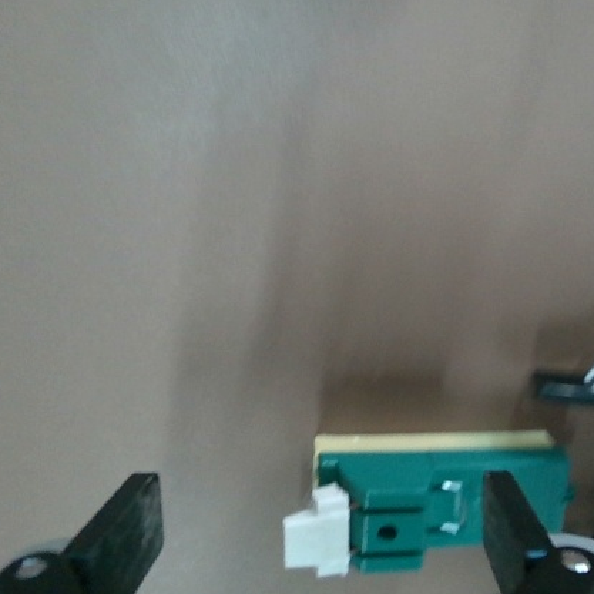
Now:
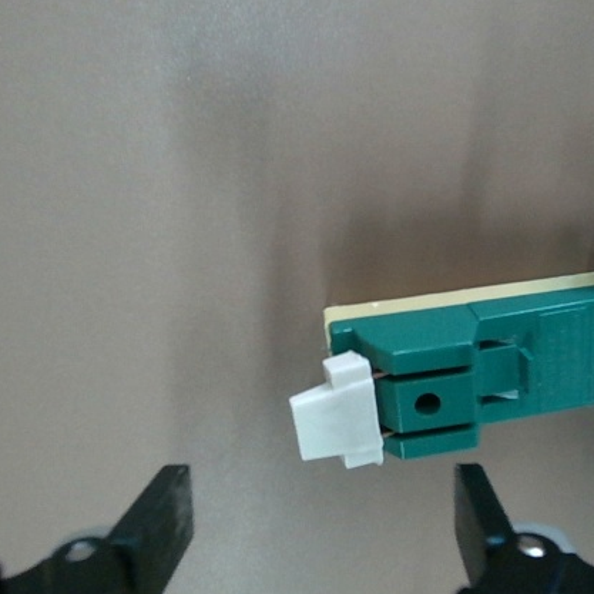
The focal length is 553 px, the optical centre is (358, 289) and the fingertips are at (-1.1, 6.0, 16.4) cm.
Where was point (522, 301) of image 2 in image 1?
[468, 455]
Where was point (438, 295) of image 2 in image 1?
[406, 437]
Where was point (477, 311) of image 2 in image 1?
[434, 460]
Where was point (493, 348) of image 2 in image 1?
[442, 490]
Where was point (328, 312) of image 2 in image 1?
[318, 441]
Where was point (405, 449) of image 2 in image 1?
[365, 566]
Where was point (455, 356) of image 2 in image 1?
[412, 499]
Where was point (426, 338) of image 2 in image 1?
[392, 481]
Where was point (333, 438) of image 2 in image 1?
[312, 552]
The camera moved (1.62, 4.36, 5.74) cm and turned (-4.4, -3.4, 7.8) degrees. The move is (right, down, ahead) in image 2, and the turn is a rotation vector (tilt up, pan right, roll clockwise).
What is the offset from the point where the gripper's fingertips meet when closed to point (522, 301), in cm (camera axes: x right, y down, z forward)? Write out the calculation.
Match in image 1: (468, 455)
Lens distortion: small
Without the rotation = (468, 455) rotated by (4.4, 3.4, -7.8) degrees = (519, 393)
Disparity in y = 393 - 301 = 92 px
Pixels from centre = 393 - 289 = 104 px
Depth = (focal length * move down - pixels from centre * move ahead) / disparity = (553 * 4.36 - 104 * 5.74) / 92 = (2411.08 - 596.96) / 92 = 1814.12 / 92 = 19.7 cm
Right of the camera = (x - centre x) * depth / focal length = (522 - 358) * 19.7 / 553 = 5.8 cm
Down from the camera = (y - centre y) * depth / focal length = (301 - 289) * 19.7 / 553 = 0.4 cm
Offset = (right, down, depth) - fingertips = (5.8, 0.4, 19.7) - (-1.1, 6.0, 16.4) = (6.9, -5.6, 3.3) cm
Would closing now pinch that exact spot? no
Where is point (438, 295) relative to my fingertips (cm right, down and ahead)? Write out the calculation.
Match in image 1: (406, 437)
Lens distortion: small
Without the rotation = (406, 437) rotated by (4.4, 3.4, -7.8) degrees = (455, 383)
Disparity in y = 383 - 295 = 88 px
Pixels from centre = 383 - 289 = 94 px
Depth = (focal length * move down - pixels from centre * move ahead) / disparity = (553 * 4.36 - 94 * 5.74) / 88 = (2411.08 - 539.56) / 88 = 1871.52 / 88 = 21.3 cm
Right of the camera = (x - centre x) * depth / focal length = (438 - 358) * 21.3 / 553 = 3.1 cm
Down from the camera = (y - centre y) * depth / focal length = (295 - 289) * 21.3 / 553 = 0.2 cm
Offset = (right, down, depth) - fingertips = (3.1, 0.2, 21.3) - (-1.1, 6.0, 16.4) = (4.2, -5.8, 4.9) cm
Would closing now pinch that exact spot? no
